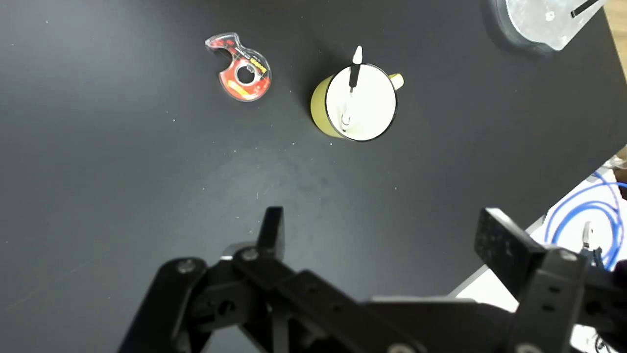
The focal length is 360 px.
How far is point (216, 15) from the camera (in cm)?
45.8
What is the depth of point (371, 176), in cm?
55.4
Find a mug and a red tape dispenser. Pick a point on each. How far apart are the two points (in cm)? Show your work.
Mug: at (369, 104), depth ~ 45.0 cm
Red tape dispenser: at (249, 60), depth ~ 46.2 cm
Gap across the image ~ 16.4 cm
Depth gap = 46.2 - 45.0 = 1.2 cm
Straight-line distance = sqrt(gap across the image**2 + depth gap**2) = sqrt(16.4**2 + 1.2**2) = 16.4 cm
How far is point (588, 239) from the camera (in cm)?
73.5
